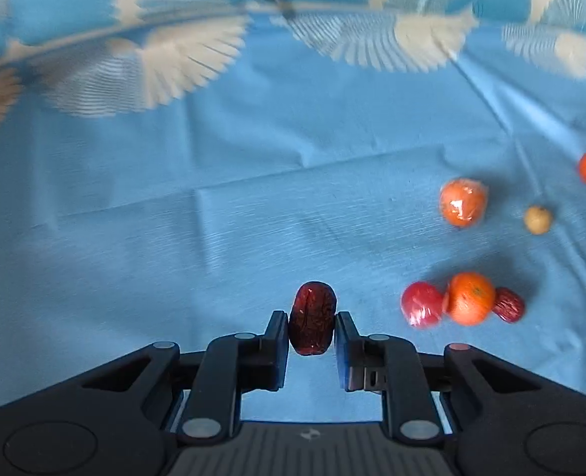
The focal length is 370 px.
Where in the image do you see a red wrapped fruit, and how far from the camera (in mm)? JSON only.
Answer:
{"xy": [421, 304], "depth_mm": 225}

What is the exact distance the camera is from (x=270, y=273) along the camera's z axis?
0.836 feet

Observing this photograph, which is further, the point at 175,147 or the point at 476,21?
the point at 476,21

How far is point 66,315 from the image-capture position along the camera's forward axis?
230 mm

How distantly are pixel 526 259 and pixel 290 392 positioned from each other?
215 mm

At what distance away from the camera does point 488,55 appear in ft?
1.274

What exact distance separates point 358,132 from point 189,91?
16.8cm

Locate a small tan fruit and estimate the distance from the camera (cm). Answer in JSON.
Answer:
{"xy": [537, 219], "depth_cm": 26.9}

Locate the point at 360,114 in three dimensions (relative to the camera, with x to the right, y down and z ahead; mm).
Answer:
(61, -115, 327)

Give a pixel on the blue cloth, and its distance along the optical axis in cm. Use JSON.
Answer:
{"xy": [174, 221], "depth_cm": 27.0}

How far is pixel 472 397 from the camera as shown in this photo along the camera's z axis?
0.226 feet

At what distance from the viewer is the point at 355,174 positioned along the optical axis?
0.295 meters

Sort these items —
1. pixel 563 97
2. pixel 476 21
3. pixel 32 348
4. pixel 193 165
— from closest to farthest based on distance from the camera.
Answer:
1. pixel 32 348
2. pixel 193 165
3. pixel 563 97
4. pixel 476 21

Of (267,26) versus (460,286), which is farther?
(267,26)

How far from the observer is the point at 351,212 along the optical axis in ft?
0.913

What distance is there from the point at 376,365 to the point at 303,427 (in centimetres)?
4.3

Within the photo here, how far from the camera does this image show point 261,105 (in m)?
0.327

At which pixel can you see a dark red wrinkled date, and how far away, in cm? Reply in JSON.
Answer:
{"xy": [313, 316], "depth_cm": 14.0}

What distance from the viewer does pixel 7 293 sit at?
231 mm

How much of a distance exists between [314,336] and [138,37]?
0.382 metres

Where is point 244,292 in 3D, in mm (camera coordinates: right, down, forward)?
(-33, 37, 248)
